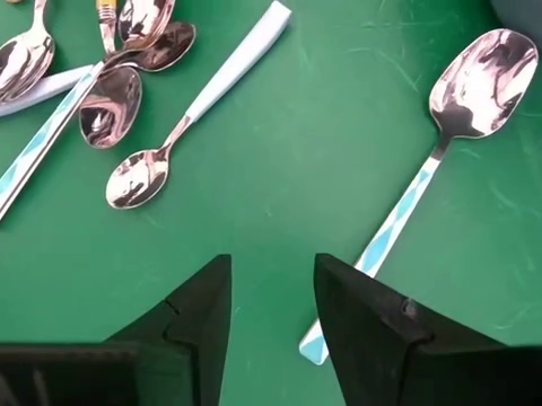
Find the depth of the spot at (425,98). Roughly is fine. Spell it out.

twenty-two centimetres

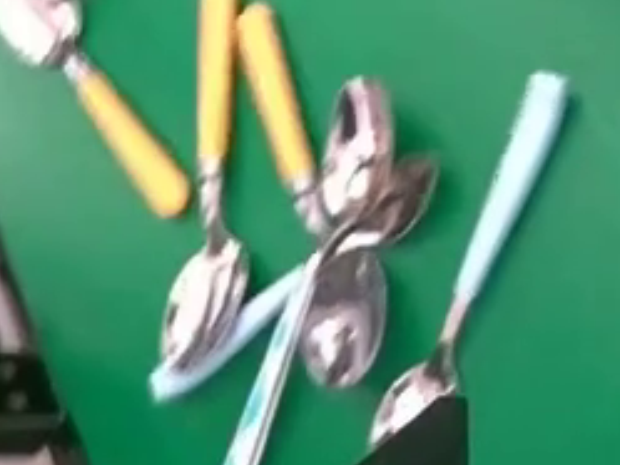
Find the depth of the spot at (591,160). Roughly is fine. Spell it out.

twenty-eight centimetres

